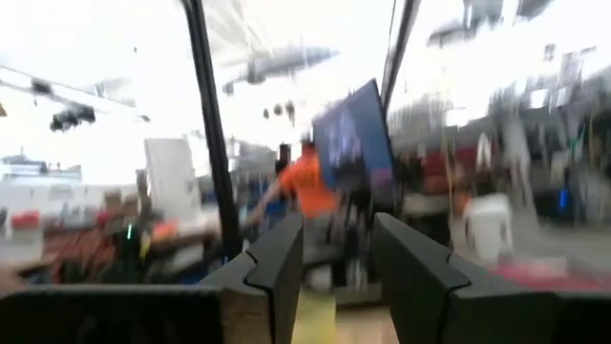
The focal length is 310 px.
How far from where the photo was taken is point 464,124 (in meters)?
4.062

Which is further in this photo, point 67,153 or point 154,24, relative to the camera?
point 67,153

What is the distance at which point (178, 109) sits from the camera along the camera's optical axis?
372.9 centimetres

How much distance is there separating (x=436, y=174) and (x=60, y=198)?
4.396m

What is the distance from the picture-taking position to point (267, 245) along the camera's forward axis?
0.079 m

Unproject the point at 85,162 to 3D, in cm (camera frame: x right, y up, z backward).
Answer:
(-251.1, 12.0, -341.2)

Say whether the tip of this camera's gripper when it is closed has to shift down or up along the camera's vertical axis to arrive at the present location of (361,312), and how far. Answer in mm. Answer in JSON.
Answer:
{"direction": "down", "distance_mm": 304}

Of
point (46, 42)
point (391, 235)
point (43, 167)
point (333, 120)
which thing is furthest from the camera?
point (43, 167)

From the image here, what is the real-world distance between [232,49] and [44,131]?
85.55 inches

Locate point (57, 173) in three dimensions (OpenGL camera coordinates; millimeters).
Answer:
(-2682, 3, -3241)

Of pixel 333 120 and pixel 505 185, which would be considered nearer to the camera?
pixel 333 120

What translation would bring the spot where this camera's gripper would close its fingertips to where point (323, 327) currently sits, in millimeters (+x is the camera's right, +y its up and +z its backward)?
(13, -274, -477)

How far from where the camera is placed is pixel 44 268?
84.78 inches

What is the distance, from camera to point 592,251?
122.25 inches

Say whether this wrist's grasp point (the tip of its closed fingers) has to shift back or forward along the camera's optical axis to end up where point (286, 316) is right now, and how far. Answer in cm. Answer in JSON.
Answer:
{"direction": "back", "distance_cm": 2.9}

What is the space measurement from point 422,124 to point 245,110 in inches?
92.57

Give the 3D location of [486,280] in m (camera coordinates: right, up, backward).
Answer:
(0.035, -0.022, -0.062)

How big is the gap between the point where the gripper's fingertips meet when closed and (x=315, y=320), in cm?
58.2

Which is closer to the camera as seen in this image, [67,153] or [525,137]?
[67,153]

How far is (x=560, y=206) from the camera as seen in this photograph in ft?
12.252

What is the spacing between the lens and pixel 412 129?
4200mm

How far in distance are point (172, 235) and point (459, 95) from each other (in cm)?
375.2

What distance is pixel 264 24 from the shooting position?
3161 millimetres

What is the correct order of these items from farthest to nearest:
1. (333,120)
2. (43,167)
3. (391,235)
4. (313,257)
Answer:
(43,167) > (333,120) > (313,257) > (391,235)

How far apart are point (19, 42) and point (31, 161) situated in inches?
46.13

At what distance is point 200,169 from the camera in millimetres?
4024

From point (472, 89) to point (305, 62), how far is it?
2.193 meters
